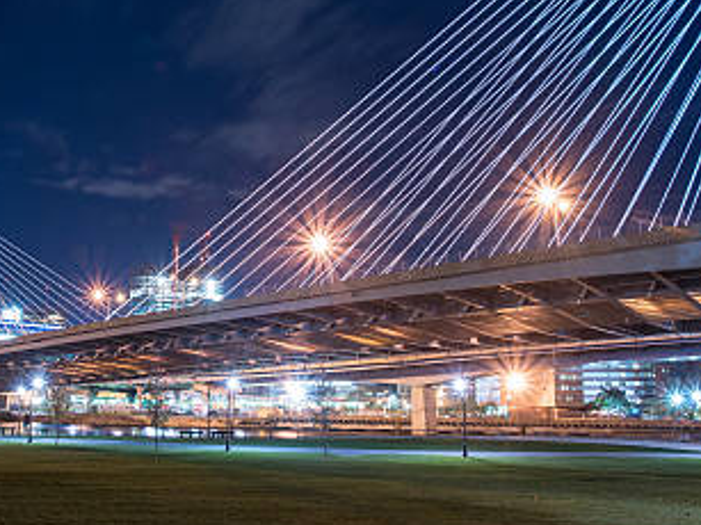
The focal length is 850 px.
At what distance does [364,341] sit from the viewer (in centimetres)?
6147

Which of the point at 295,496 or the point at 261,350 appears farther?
the point at 261,350

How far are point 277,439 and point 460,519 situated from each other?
37883mm

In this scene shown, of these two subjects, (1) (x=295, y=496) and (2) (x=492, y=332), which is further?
(2) (x=492, y=332)

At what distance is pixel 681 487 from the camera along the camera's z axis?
23.0 metres

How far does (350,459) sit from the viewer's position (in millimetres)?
31840

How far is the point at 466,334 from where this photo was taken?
193 ft

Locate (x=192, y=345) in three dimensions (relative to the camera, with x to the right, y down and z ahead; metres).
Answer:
(-12.41, 6.52, 66.28)

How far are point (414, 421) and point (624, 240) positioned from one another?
46.6 meters

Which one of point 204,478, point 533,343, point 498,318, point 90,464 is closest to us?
point 204,478

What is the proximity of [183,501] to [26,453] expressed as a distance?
59.9 ft

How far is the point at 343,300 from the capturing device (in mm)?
47495

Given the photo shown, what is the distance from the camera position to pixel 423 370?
7876 centimetres

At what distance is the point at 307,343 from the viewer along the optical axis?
210 ft

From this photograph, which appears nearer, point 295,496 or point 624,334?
point 295,496

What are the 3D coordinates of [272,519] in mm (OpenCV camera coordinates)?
(-1248, 3990, 13552)

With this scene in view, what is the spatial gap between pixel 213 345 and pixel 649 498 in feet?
162

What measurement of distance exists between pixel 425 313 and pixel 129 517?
35.8 metres

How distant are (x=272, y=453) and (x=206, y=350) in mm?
34480

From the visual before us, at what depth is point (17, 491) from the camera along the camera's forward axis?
1661 cm

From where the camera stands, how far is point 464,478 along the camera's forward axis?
77.4ft

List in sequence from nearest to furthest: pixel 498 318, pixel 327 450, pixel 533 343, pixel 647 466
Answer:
1. pixel 647 466
2. pixel 327 450
3. pixel 498 318
4. pixel 533 343

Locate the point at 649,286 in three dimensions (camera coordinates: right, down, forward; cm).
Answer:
(1284, 96, 3912)
